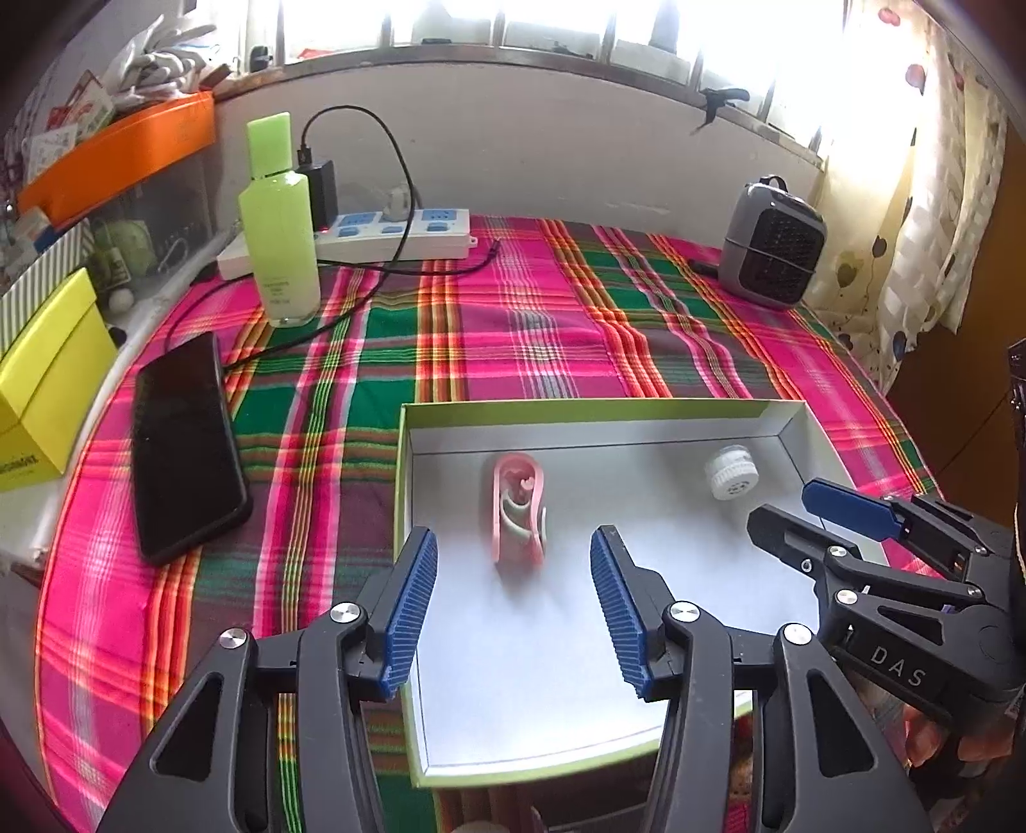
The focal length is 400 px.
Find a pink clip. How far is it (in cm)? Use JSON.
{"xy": [518, 513], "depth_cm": 16.3}
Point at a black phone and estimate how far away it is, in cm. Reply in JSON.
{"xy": [190, 490], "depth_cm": 15.1}
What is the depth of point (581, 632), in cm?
14.6
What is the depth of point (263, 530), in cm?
15.7
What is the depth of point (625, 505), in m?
0.186
